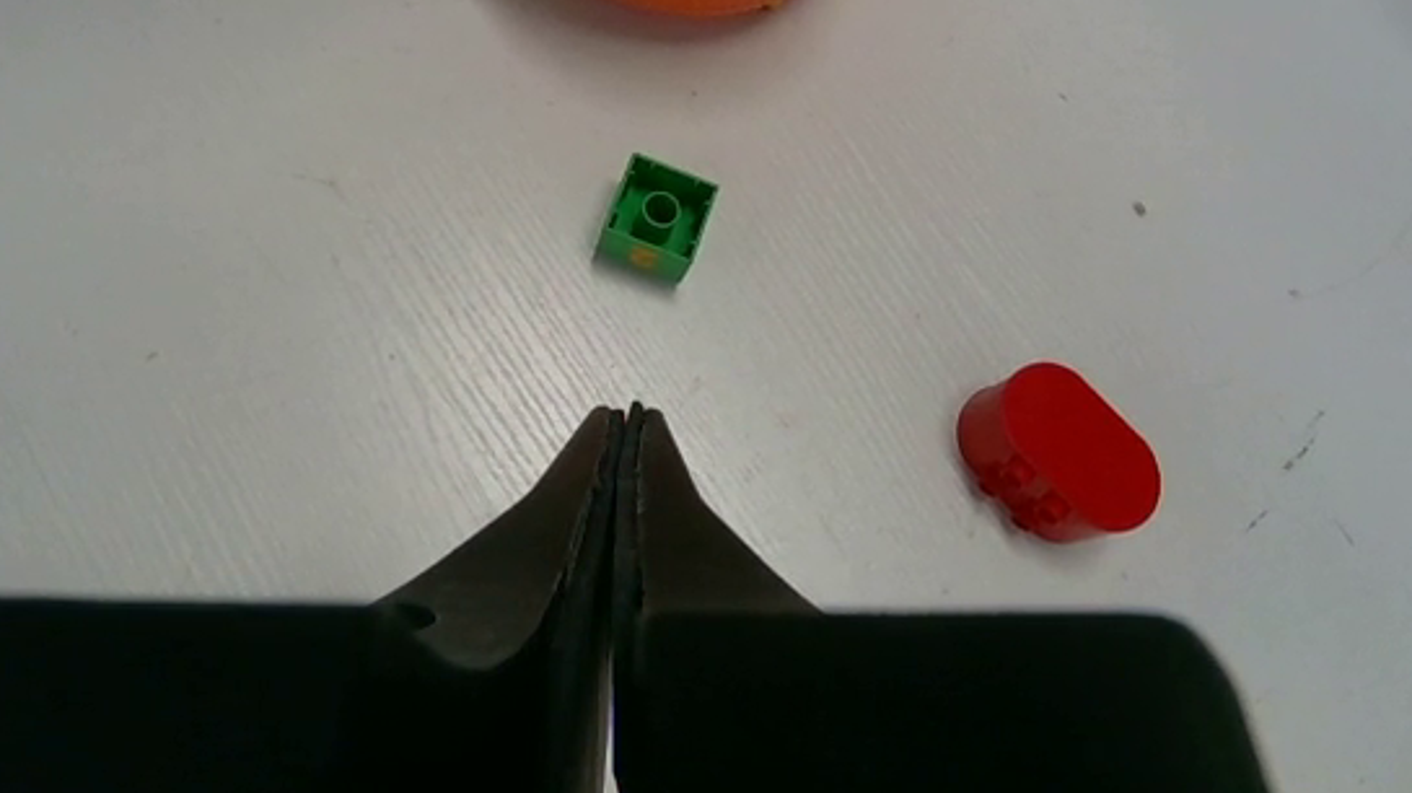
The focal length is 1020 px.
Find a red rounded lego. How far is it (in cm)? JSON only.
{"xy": [1058, 452], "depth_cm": 33.2}
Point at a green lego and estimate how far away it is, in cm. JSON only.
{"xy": [661, 221], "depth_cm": 35.4}
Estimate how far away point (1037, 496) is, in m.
0.336
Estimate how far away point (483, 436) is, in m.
0.327
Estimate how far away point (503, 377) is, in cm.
33.4
